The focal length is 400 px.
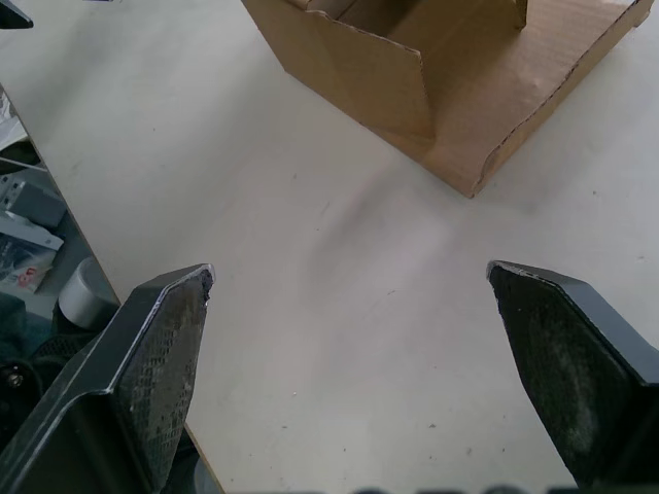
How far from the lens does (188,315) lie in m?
0.082

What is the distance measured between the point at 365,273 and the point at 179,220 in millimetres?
107

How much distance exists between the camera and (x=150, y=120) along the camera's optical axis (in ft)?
0.806

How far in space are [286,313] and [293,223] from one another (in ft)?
0.130

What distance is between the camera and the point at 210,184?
0.206 metres

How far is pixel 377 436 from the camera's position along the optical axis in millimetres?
131

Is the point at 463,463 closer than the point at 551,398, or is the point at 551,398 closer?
the point at 551,398

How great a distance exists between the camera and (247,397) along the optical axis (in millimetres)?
156

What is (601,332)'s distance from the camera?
0.210 feet

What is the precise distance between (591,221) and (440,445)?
86mm

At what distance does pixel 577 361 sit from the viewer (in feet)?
0.225

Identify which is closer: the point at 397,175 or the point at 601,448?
the point at 601,448

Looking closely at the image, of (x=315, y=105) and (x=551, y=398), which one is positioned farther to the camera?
(x=315, y=105)

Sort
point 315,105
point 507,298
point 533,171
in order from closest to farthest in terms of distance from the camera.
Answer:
point 507,298 → point 533,171 → point 315,105

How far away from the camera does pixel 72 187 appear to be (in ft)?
0.830

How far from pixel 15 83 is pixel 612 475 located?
0.433 m

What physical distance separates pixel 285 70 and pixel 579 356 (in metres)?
0.195

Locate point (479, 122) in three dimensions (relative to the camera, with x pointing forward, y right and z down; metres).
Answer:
(0.156, 0.058, -0.048)

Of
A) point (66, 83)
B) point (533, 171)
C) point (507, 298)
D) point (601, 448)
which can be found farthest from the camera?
point (66, 83)

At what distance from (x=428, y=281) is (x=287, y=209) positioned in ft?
0.238

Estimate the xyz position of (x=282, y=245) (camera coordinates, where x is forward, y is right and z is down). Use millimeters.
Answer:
(176, -20, 0)

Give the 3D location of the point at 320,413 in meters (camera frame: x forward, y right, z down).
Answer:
(0.142, -0.003, 0.060)

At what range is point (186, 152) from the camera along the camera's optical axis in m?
0.222
